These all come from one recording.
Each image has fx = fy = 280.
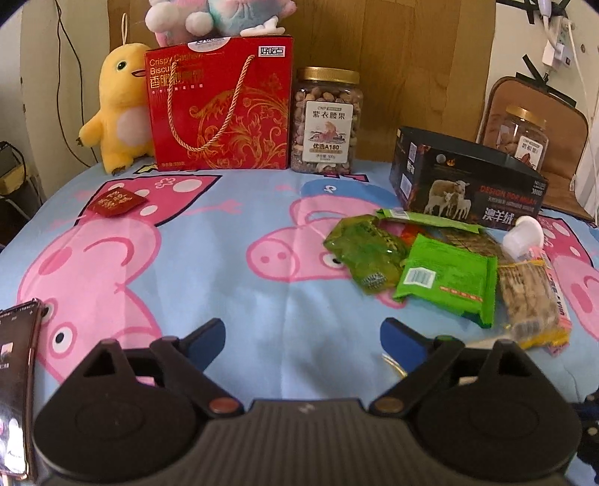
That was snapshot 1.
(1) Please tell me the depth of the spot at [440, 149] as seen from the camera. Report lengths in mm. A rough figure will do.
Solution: ~256 mm.
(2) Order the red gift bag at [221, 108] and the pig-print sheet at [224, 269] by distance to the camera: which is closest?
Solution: The pig-print sheet.
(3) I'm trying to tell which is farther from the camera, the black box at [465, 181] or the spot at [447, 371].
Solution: The black box at [465, 181].
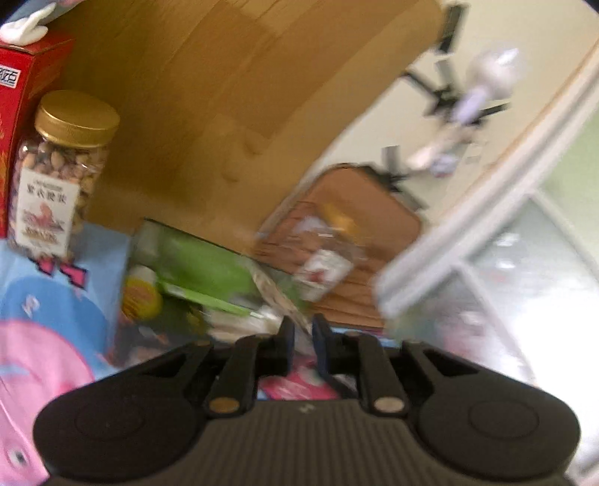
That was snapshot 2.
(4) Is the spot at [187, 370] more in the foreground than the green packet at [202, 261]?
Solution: Yep.
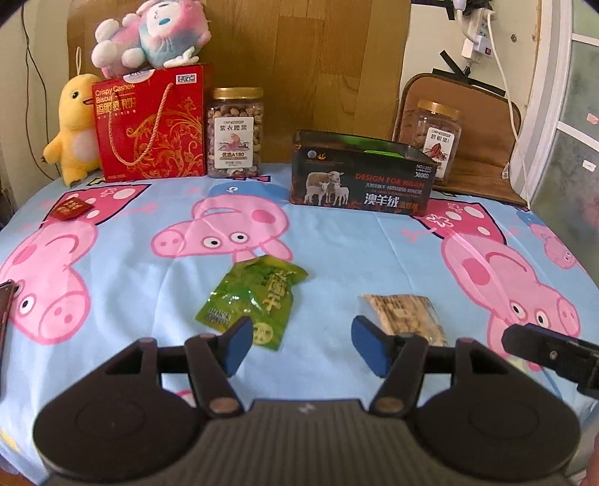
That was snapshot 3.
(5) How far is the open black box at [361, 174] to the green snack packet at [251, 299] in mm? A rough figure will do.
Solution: ~223 mm.
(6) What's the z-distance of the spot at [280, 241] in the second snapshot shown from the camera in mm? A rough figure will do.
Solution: ~475 mm.
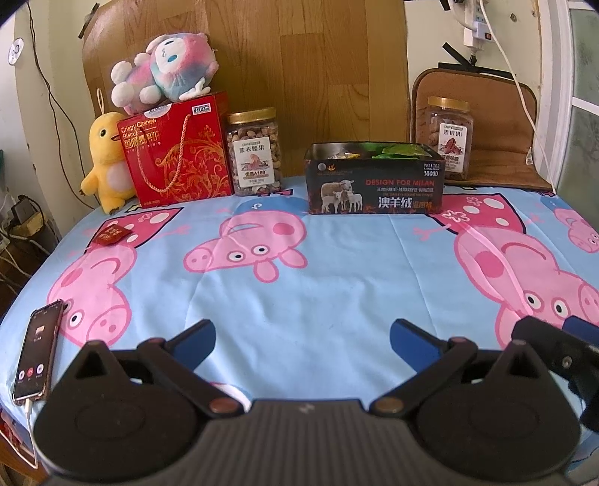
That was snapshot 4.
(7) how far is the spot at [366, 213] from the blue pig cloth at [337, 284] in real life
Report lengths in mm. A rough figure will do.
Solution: ~154 mm.
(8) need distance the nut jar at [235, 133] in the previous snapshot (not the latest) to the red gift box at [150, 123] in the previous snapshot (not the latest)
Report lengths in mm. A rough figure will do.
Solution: ~147 mm.
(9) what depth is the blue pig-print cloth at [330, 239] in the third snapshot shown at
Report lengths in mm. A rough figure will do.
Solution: ~313 mm.
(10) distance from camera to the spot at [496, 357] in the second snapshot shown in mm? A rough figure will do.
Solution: ~490 mm.
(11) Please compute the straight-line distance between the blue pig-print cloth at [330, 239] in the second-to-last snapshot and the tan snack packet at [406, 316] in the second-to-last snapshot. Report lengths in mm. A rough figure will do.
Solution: ~136 mm.
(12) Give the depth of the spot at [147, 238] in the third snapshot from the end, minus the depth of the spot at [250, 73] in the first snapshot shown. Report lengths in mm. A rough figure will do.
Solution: -56 mm.
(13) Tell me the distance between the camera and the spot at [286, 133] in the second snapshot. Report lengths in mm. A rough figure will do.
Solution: ~359 mm.
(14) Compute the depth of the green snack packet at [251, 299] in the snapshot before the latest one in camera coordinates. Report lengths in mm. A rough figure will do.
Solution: ~222 mm.
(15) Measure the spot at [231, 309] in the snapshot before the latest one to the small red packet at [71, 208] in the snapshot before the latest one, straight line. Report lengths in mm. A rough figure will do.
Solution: ~332 mm.
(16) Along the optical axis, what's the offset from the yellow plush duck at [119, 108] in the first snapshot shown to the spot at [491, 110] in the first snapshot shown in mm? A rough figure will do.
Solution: ~100 mm.
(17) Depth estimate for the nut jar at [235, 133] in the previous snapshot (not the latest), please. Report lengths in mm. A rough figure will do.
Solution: ~395 mm.
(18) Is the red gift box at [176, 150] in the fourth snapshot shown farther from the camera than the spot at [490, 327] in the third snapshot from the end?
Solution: Nope.
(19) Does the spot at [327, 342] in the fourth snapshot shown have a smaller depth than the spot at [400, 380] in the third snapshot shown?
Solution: Nope.
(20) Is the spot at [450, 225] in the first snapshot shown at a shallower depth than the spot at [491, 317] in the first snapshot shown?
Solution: Nope.
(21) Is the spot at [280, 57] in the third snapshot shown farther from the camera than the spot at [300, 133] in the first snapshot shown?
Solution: Yep.
